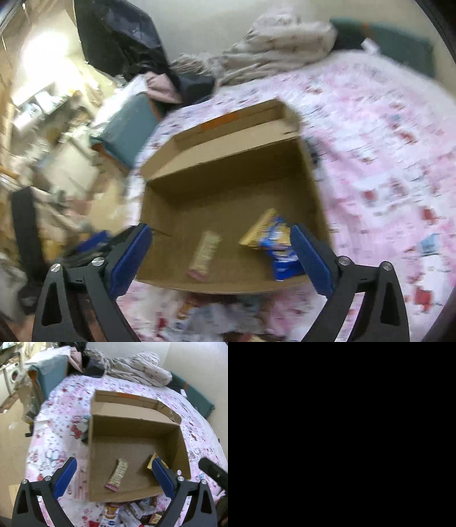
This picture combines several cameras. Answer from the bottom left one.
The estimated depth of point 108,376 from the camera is 820 mm.
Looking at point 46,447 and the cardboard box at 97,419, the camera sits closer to the cardboard box at 97,419.
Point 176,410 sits 592 mm from the camera.
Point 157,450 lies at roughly 319 mm from the camera.
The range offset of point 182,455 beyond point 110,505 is 51 mm.
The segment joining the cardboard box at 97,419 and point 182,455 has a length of 278 mm.
